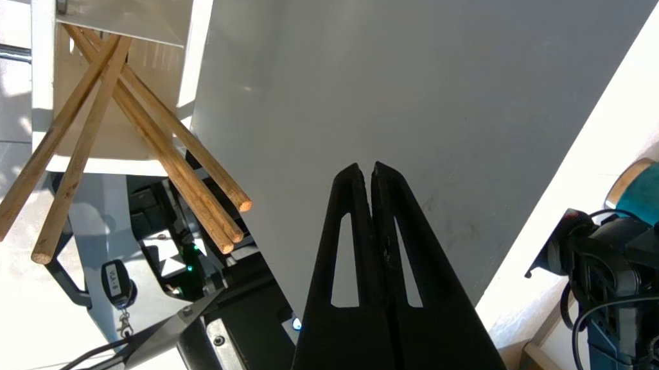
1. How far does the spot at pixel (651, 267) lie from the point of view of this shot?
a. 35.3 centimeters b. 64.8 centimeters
a.
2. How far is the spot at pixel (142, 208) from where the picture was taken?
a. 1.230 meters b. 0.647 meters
b.
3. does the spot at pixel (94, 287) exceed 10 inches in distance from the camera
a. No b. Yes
b.
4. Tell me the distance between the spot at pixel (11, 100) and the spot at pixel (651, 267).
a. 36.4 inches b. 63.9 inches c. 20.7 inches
a.
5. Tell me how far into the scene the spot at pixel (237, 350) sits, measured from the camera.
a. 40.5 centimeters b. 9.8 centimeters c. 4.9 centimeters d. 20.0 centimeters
a.
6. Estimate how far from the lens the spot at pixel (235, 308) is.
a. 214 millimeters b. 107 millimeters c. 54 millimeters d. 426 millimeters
d.
